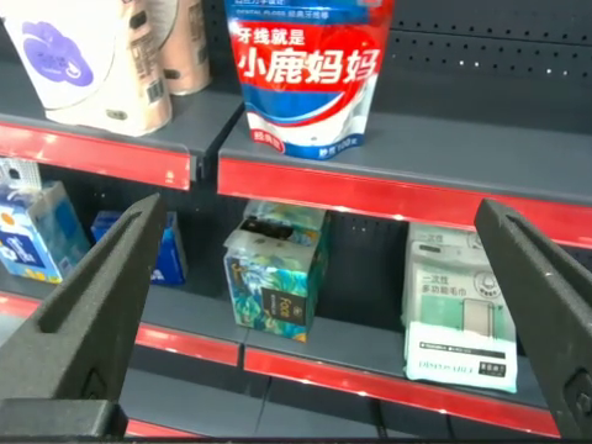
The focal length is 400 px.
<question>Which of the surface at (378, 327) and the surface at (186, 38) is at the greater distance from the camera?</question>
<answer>It would be the surface at (378, 327).</answer>
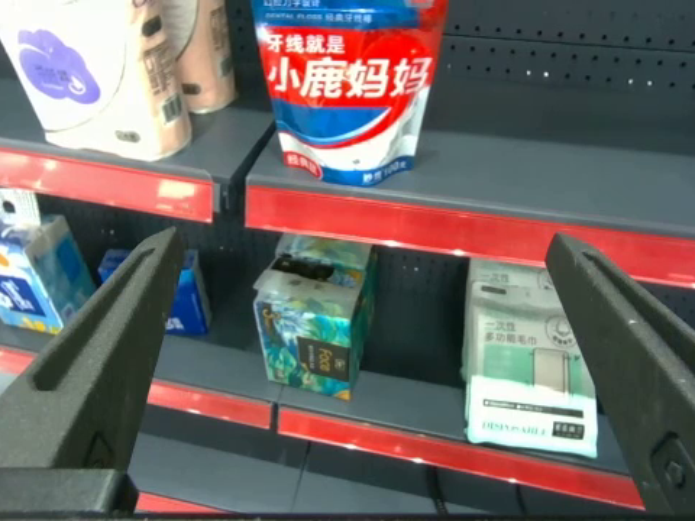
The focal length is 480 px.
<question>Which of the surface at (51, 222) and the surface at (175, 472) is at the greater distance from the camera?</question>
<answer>It would be the surface at (175, 472).</answer>
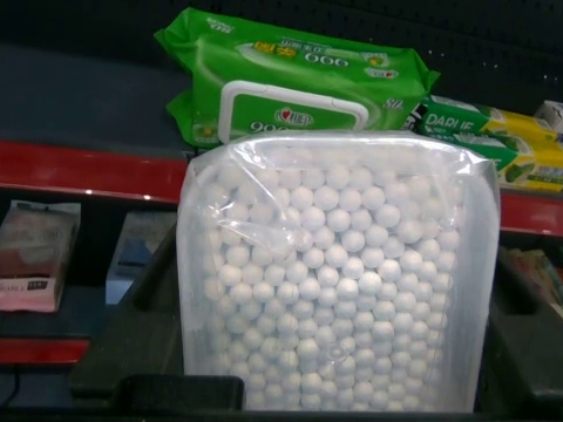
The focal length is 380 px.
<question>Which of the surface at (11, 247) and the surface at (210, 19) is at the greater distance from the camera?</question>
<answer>It would be the surface at (11, 247).</answer>
